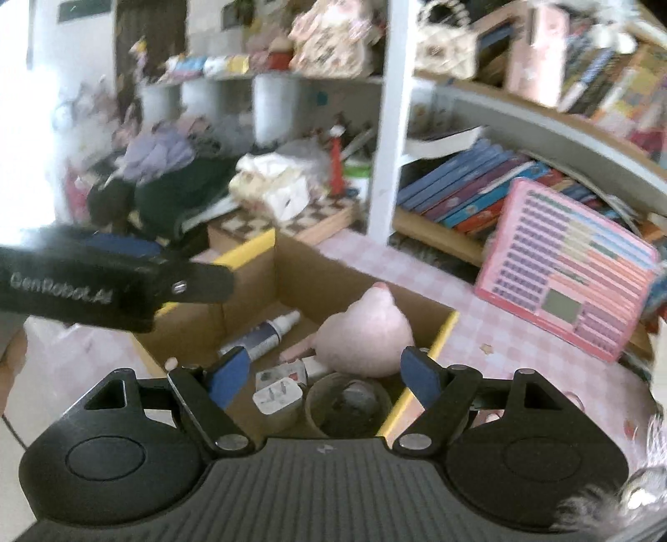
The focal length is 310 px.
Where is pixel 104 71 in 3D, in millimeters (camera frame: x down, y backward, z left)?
(-1573, -1542, 1659)

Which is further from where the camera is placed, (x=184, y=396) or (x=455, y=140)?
(x=455, y=140)

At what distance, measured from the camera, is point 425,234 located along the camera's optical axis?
56.2cm

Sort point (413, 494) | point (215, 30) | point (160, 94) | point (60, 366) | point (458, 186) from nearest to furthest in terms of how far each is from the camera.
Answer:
point (413, 494) < point (60, 366) < point (458, 186) < point (215, 30) < point (160, 94)

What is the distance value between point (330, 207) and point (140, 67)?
5.959ft

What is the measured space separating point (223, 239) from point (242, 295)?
0.170m

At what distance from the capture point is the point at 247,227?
20.55 inches

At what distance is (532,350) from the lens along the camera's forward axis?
0.388 m

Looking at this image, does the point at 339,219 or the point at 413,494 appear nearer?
the point at 413,494

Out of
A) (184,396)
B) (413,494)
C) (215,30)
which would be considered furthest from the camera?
(215,30)

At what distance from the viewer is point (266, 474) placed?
0.156 ft

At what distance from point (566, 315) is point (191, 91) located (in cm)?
122.1

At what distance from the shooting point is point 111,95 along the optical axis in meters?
1.696

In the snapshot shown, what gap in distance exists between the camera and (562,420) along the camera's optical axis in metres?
0.052

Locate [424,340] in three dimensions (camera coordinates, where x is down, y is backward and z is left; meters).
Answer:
(0.066, -0.310, -0.107)

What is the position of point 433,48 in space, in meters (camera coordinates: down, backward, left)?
(-0.362, -0.373, -0.176)

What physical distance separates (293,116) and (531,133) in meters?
0.649

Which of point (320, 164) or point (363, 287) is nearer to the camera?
point (363, 287)

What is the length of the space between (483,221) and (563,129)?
0.246 m

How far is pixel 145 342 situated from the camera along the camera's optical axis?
0.276 m

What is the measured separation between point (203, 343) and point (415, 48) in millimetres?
538

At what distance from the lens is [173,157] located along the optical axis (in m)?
0.613

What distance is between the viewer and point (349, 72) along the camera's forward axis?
0.468 meters
